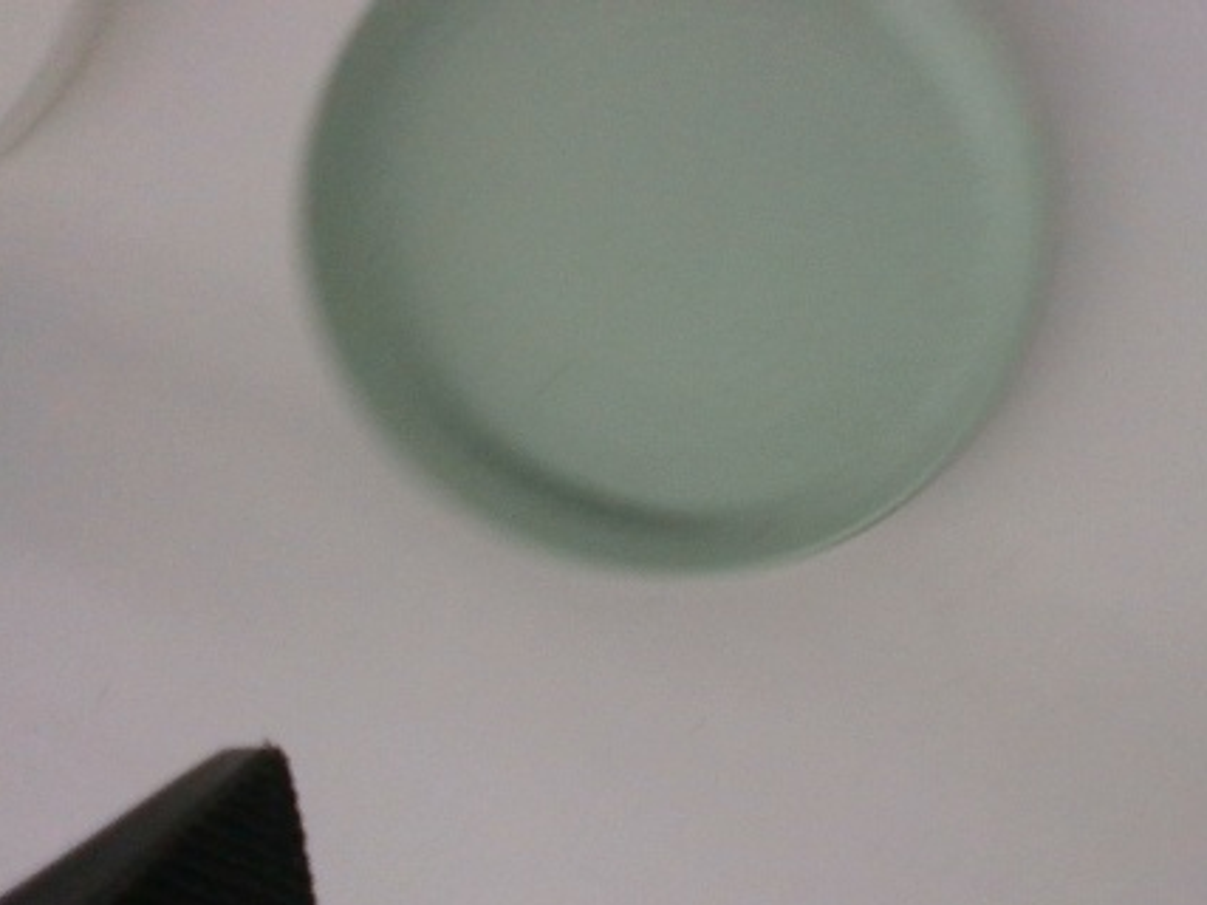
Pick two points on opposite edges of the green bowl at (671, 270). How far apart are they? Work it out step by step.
Real size ≈ 18.1 cm
Edge pixels: (315, 284), (1035, 284)
Size in pixels = 1035 − 315 = 720 px
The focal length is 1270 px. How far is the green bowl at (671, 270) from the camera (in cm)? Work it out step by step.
Depth = focal length × real size ÷ size in pixels = 1270 × 18.1 ÷ 720 = 31.9 cm
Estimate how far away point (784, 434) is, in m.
0.32
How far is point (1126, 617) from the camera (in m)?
0.30
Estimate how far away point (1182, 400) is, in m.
0.31
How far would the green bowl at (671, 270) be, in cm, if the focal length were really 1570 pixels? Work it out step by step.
Depth = focal length × real size ÷ size in pixels = 1570 × 18.1 ÷ 720 = 39.5 cm
